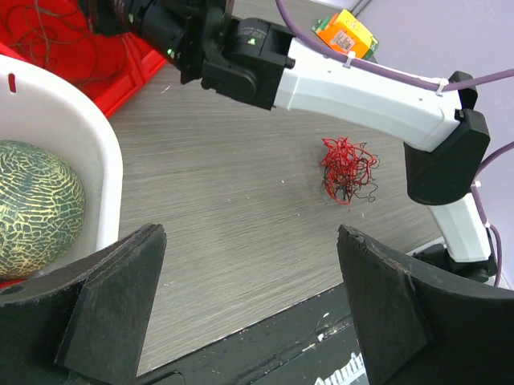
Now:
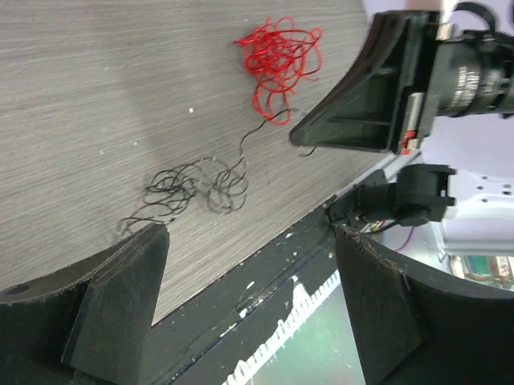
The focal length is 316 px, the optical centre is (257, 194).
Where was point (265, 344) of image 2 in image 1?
[340, 371]
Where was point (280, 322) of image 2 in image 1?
[353, 355]
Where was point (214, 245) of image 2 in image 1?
[297, 275]
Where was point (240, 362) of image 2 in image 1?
[319, 379]
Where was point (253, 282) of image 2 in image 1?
[328, 313]
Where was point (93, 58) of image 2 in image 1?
[228, 148]
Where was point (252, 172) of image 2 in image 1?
[325, 228]
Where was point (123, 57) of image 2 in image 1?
[243, 148]
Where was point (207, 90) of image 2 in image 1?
[293, 170]
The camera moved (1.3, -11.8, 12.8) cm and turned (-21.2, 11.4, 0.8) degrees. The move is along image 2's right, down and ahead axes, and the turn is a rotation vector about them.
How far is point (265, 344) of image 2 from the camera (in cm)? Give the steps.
Same point in image 1: (340, 371)
Lens distortion: small
With the camera's turn undone = (340, 371) rotated by (21.2, -11.4, -0.8) degrees = (270, 235)
Shift in y = 235 - 344 = -109 px
Pixels from centre = 235 - 194 = 41 px
Depth = (focal length · move down - pixels from centre · move ahead) / shift = (316 · (-11.8) - 41 · 12.8) / (-109) = (-3728.8 - 524.8) / (-109) = -4253.6 / (-109) = 39.0 cm
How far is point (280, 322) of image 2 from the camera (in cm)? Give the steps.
Same point in image 1: (353, 355)
Lens distortion: small
With the camera's turn undone = (353, 355) rotated by (21.2, -11.4, -0.8) degrees = (282, 222)
Shift in y = 222 - 322 = -100 px
Pixels from centre = 222 - 194 = 28 px
Depth = (focal length · move down - pixels from centre · move ahead) / shift = (316 · (-11.8) - 28 · 12.8) / (-100) = (-3728.8 - 358.4) / (-100) = -4087.2 / (-100) = 40.9 cm
